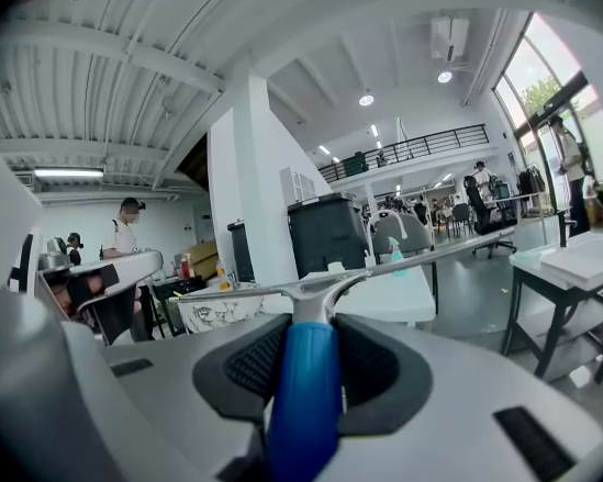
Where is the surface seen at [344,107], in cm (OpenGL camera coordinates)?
(144.7, 472.7, -468.7)

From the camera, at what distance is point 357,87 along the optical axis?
395.1 cm

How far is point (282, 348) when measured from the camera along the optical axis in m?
0.094

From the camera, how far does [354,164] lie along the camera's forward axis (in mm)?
5551

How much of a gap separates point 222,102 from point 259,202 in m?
1.364

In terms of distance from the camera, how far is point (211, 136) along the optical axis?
1649 millimetres

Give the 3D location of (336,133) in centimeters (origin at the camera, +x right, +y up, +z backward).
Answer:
(124.8, 395.7, -529.2)

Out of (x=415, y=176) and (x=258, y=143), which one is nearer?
(x=258, y=143)

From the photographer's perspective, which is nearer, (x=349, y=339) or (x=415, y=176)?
(x=349, y=339)

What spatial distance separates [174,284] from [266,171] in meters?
1.410

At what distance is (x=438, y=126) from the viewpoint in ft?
12.065

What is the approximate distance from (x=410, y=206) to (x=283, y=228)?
4834 mm

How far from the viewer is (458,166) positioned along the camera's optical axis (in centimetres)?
386.4

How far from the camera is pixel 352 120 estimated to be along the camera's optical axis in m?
4.848

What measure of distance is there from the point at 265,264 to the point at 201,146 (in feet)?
7.374

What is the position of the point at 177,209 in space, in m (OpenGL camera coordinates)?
(-3.093, 0.751, -3.578)

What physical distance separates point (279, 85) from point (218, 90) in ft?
13.664

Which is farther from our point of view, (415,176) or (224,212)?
(415,176)

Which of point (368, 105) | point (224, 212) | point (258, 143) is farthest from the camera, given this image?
point (368, 105)

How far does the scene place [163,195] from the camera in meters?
3.090

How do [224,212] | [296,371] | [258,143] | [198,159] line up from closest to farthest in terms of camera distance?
[296,371], [258,143], [224,212], [198,159]

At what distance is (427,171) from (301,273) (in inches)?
234.66

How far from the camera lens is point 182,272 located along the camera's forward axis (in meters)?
1.746
